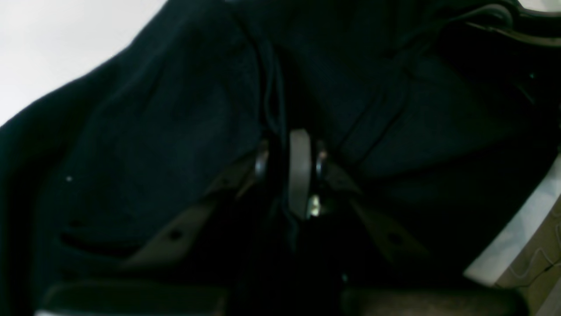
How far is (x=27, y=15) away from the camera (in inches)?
5.06

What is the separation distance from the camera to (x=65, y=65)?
13.1cm

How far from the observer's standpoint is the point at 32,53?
5.10 inches

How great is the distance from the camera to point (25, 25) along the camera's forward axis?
129 millimetres

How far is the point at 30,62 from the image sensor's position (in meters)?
0.13

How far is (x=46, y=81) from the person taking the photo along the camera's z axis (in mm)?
130
